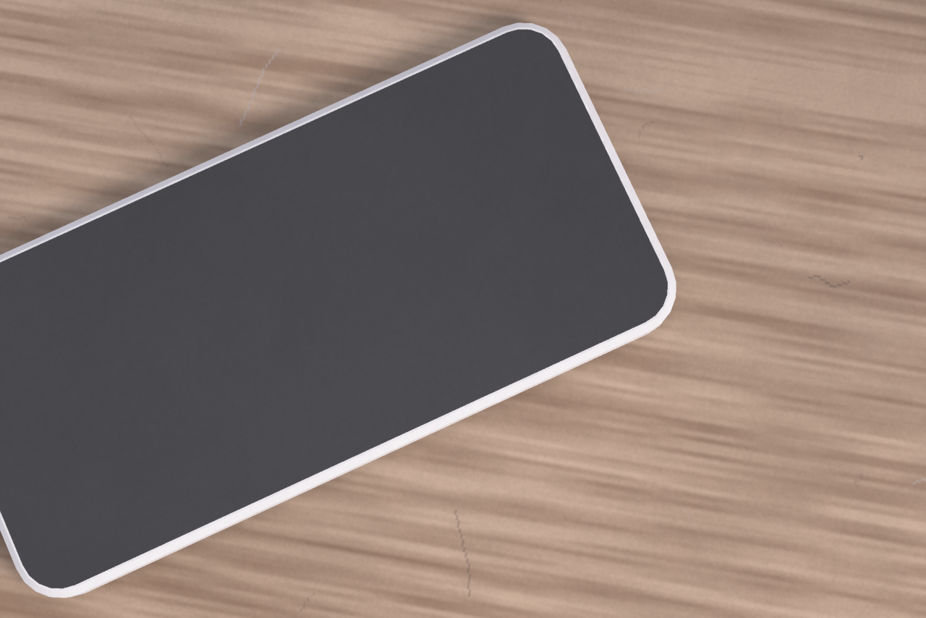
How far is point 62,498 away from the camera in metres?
0.384

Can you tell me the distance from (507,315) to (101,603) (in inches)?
4.31

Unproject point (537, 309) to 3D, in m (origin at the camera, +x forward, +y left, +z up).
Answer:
(0.387, -0.016, 0.000)

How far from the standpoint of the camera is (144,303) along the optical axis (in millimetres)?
390

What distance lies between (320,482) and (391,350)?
3.3cm

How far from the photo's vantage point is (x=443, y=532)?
1.277ft

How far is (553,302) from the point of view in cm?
38.7

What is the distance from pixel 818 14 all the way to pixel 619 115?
51mm

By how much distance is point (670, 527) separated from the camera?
15.27 inches

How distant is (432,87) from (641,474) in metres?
0.097

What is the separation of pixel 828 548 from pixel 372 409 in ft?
0.342

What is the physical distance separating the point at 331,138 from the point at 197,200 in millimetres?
33

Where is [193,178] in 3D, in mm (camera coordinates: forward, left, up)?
(393, 60, 29)

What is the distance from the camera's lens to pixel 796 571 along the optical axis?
386 millimetres

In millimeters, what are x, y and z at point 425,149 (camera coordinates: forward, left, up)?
(392, 8, 35)

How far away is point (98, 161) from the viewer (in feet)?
1.321

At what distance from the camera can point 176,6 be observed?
40.7cm

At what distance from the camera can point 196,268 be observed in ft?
1.281
